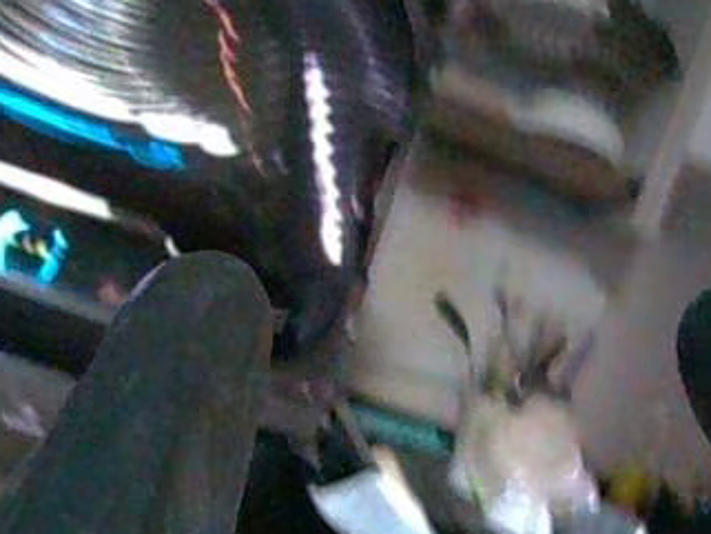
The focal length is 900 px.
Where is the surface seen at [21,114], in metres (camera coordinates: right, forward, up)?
(-0.204, 0.561, 0.094)

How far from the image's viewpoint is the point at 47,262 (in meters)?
0.56

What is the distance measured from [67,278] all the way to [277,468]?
6.90 inches

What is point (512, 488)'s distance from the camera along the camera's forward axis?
1141mm

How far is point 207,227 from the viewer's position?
0.58m

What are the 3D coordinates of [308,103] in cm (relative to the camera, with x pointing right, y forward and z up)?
(-3.0, 60.1, 10.9)

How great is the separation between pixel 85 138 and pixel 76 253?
0.235ft

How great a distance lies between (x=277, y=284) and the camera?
23.40 inches

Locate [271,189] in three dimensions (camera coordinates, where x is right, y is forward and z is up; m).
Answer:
(-0.054, 0.588, 0.050)

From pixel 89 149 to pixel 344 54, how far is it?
0.594 ft

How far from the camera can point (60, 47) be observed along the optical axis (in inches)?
22.38

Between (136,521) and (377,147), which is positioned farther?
(377,147)

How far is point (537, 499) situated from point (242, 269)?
1.11m

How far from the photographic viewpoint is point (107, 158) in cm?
56.9

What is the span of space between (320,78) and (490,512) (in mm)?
683

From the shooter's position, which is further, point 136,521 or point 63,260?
point 63,260

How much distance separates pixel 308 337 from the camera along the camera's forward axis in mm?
605

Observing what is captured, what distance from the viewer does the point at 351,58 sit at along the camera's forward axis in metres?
0.62

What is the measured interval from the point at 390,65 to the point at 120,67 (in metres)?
0.19

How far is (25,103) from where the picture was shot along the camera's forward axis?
1.840 ft
